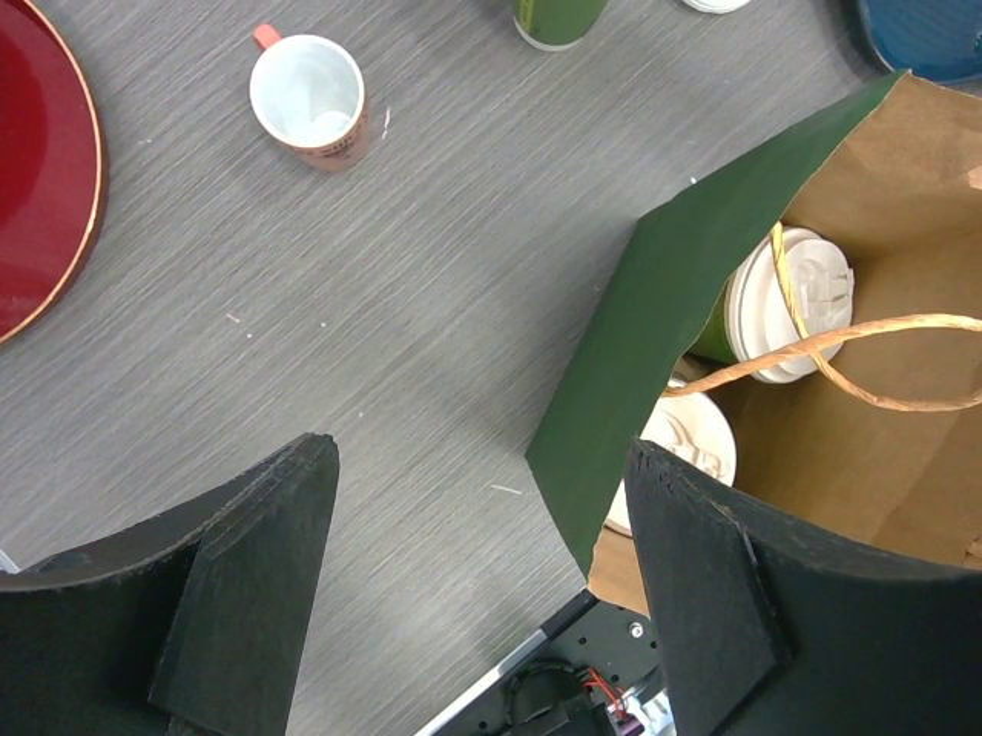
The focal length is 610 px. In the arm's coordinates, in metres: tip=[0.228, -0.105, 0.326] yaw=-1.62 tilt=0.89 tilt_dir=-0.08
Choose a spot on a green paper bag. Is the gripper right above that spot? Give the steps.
Green paper bag: at (878, 172)
Going straight down, the gripper lands at: (466, 398)
Offset right in the image ≈ 0.175 m
Offset up in the image ≈ 0.105 m
Image right, in the arm's axes = (cos(yaw), sin(yaw)) = (cos(-1.62), sin(-1.62)) = (-0.049, -0.999)
Image up, in the arm's axes = (-sin(yaw), cos(yaw)) = (0.999, -0.049)
Move = offset right × image right + offset up × image up = 0.175 × (-0.049, -0.999) + 0.105 × (0.999, -0.049) = (0.096, -0.180) m
New position = tip + move = (0.228, -0.105) + (0.096, -0.180) = (0.324, -0.285) m
Length of the move = √(0.096² + (-0.180)²) = 0.204 m
Lined up (within 0.02 m)? 0.204 ≥ 0.02, so no
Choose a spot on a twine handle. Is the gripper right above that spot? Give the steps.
Twine handle: at (809, 345)
Going straight down, the gripper lands at: (466, 398)
Offset right in the image ≈ 0.110 m
Offset up in the image ≈ 0.026 m
Image right, in the arm's axes = (cos(yaw), sin(yaw)) = (cos(-1.62), sin(-1.62)) = (-0.049, -0.999)
Image up, in the arm's axes = (-sin(yaw), cos(yaw)) = (0.999, -0.049)
Move = offset right × image right + offset up × image up = 0.110 × (-0.049, -0.999) + 0.026 × (0.999, -0.049) = (0.021, -0.111) m
New position = tip + move = (0.228, -0.105) + (0.021, -0.111) = (0.249, -0.216) m
Length of the move = √(0.021² + (-0.111)²) = 0.113 m
Lined up (within 0.02 m)? 0.113 ≥ 0.02, so no
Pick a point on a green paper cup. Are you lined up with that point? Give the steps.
Green paper cup: at (550, 23)
Going straight down, the gripper lands at: (466, 398)
Offset right in the image ≈ 0.056 m
Offset up in the image ≈ 0.260 m
Image right, in the arm's axes = (cos(yaw), sin(yaw)) = (cos(-1.62), sin(-1.62)) = (-0.049, -0.999)
Image up, in the arm's axes = (-sin(yaw), cos(yaw)) = (0.999, -0.049)
Move = offset right × image right + offset up × image up = 0.056 × (-0.049, -0.999) + 0.260 × (0.999, -0.049) = (0.257, -0.069) m
New position = tip + move = (0.228, -0.105) + (0.257, -0.069) = (0.485, -0.174) m
Length of the move = √(0.257² + (-0.069)²) = 0.266 m
Lined up (within 0.02 m)? 0.266 ≥ 0.02, so no
